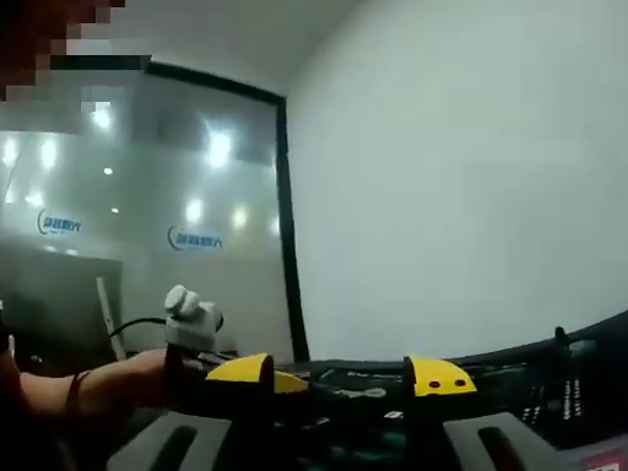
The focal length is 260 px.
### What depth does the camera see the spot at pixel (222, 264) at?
about 104.6 cm

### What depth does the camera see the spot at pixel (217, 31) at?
about 106.9 cm

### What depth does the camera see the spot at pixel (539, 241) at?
about 39.6 cm

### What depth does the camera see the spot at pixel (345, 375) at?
about 45.3 cm

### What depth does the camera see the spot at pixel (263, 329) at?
about 104.7 cm

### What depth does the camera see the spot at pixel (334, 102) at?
about 109.6 cm

